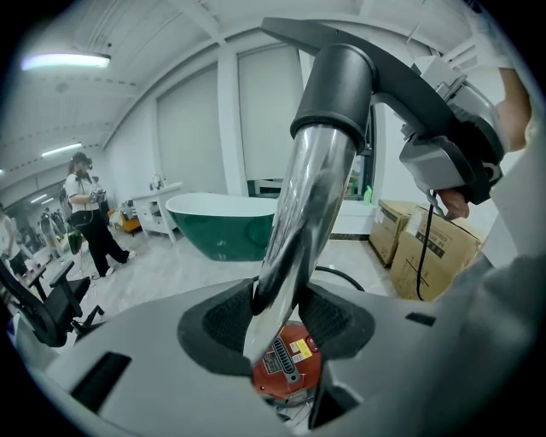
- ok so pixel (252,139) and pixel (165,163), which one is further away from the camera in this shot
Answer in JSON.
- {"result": "pixel (165,163)"}
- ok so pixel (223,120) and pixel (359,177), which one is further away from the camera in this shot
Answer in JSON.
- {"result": "pixel (359,177)"}
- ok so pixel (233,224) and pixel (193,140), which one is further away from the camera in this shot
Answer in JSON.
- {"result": "pixel (193,140)"}
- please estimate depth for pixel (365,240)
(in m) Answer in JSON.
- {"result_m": 1.42}
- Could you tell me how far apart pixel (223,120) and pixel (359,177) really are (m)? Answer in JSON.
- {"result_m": 1.93}
